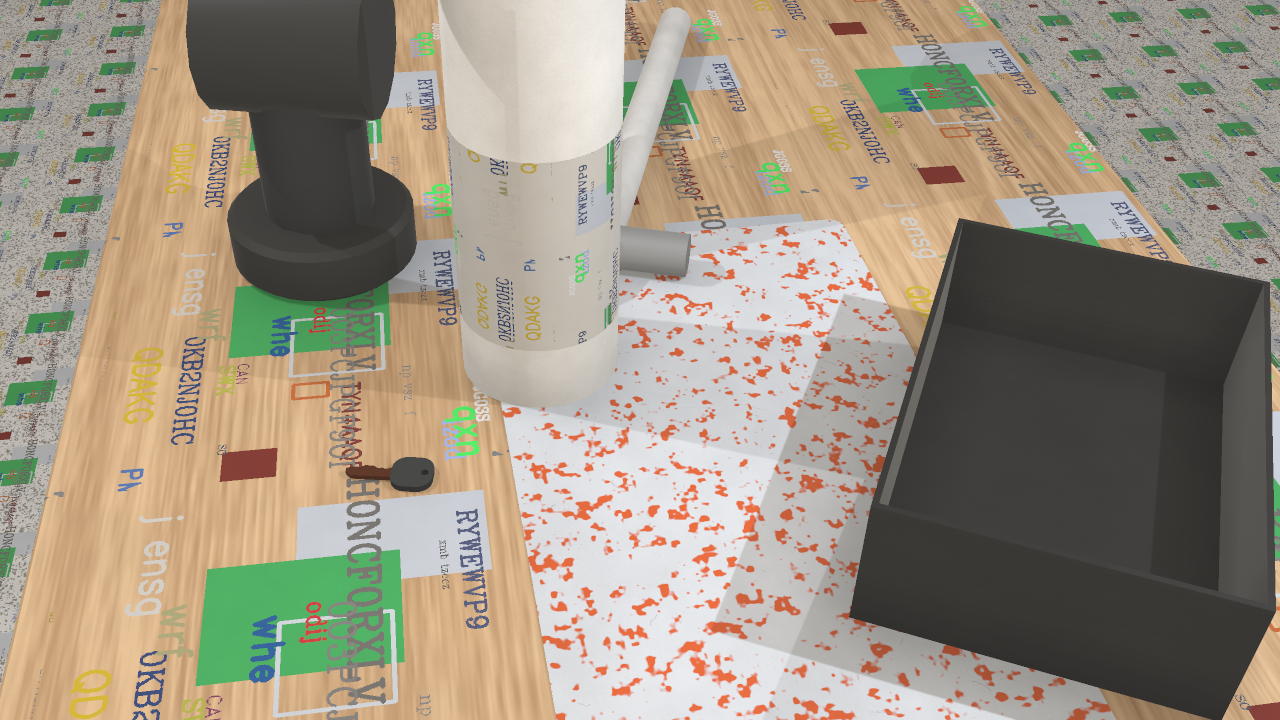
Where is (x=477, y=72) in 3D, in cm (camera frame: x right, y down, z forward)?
(-7.4, -13.1, 61.9)

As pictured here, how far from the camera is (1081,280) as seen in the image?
75.8 cm

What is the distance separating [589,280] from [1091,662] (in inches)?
11.91

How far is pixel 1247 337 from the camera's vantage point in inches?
28.79

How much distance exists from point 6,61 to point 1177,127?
8.019 ft

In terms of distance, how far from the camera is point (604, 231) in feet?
2.260

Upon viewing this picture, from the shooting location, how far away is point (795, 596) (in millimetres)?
642

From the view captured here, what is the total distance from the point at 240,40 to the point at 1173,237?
83.07 inches

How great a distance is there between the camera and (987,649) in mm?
615

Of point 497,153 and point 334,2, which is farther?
point 334,2

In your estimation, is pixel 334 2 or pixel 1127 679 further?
pixel 334 2

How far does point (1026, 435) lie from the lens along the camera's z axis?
0.730 m

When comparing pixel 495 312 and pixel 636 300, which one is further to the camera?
pixel 636 300

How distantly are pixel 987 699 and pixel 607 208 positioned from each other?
0.295 meters

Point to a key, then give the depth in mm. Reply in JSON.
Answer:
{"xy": [399, 474], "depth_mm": 694}

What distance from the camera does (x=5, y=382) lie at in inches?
81.38

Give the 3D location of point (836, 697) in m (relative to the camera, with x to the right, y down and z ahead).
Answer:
(0.087, 0.149, 0.598)

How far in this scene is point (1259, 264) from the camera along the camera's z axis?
2406 mm
